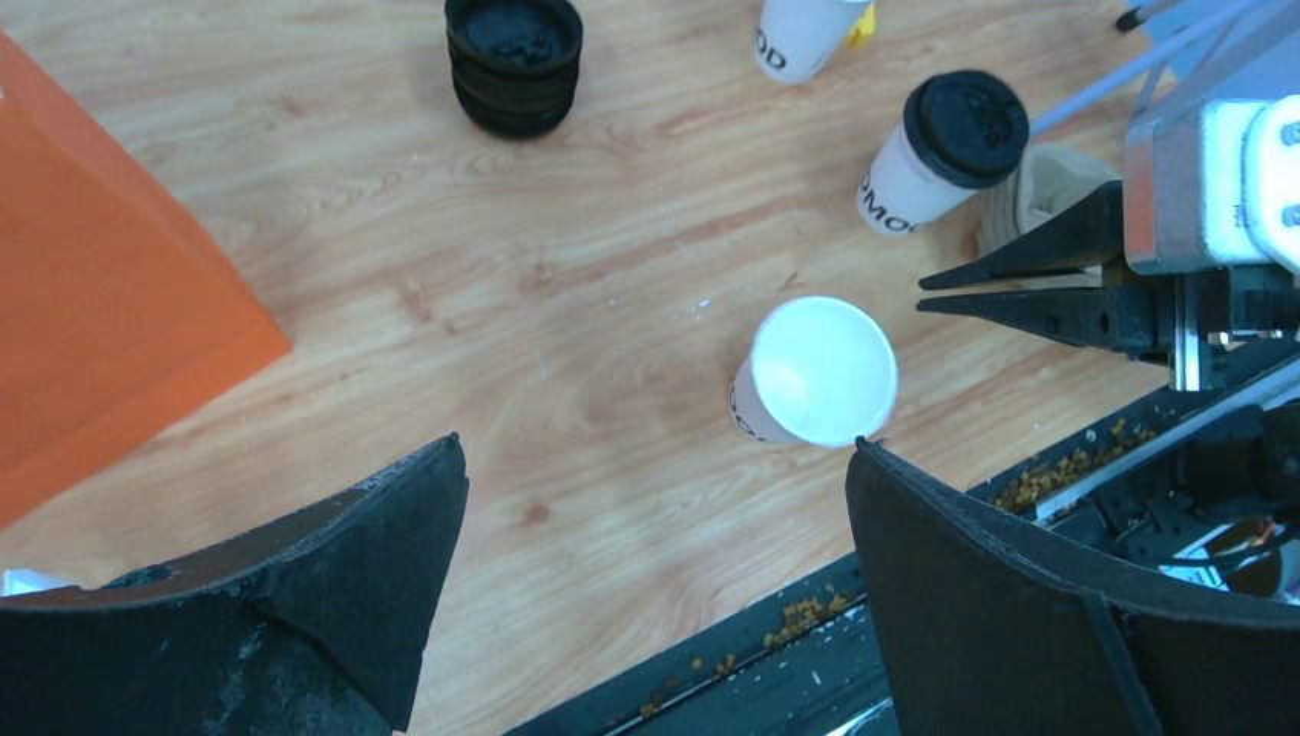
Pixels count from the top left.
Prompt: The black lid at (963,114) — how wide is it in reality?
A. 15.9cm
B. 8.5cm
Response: B

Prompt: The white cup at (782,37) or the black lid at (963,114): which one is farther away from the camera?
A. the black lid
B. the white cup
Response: B

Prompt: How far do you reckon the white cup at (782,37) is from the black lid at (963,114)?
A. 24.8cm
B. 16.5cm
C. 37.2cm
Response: B

